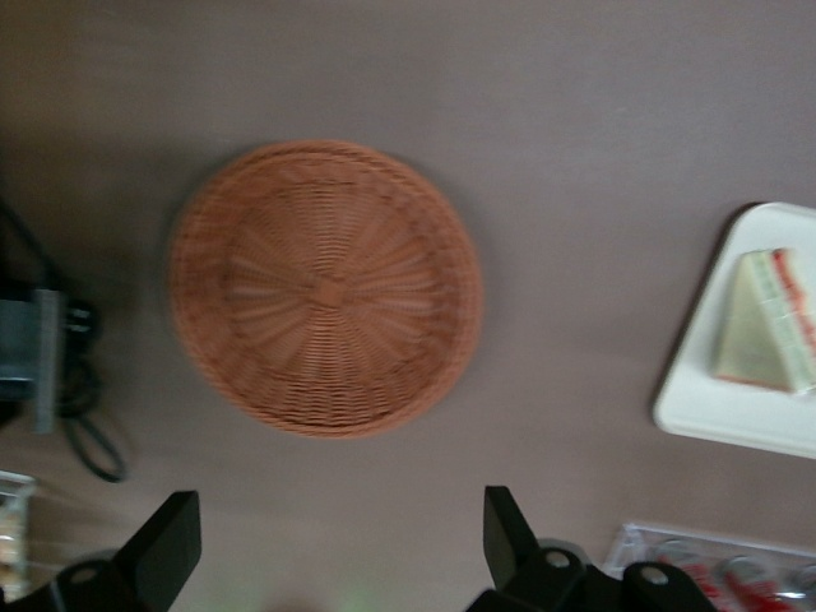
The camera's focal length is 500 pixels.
- Judging by the image, how wide do you think the basket at pixel <327, 279> is?
- 28.7 cm
- Depth estimate for the basket at pixel <327, 279>, please.
- 49.8 cm
